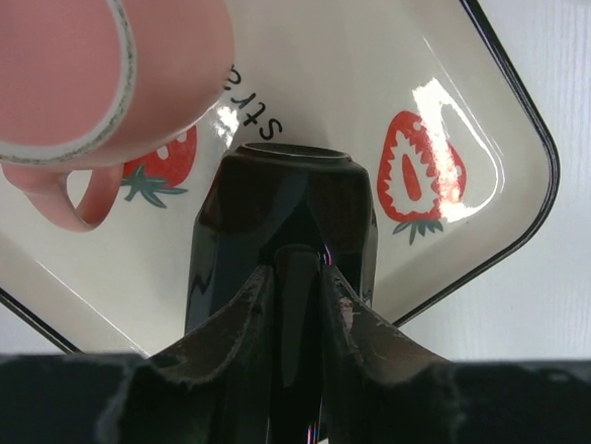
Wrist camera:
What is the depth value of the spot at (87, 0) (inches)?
3.7 in
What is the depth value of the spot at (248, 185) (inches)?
6.3 in
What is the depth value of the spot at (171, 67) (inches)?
4.5 in
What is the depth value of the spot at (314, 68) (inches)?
7.9 in
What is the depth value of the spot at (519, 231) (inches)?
8.8 in
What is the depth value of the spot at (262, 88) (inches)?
8.0 in
